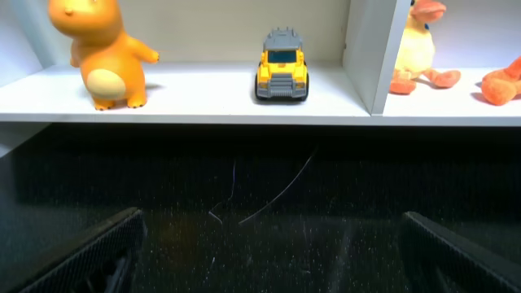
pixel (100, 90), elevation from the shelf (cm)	3
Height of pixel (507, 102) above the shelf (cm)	0
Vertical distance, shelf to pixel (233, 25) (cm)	6
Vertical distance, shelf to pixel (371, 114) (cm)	0
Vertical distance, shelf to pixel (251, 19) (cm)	7
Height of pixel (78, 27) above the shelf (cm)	10
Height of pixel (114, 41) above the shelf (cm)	8
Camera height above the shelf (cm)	14
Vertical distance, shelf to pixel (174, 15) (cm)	8
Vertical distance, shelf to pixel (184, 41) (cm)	3
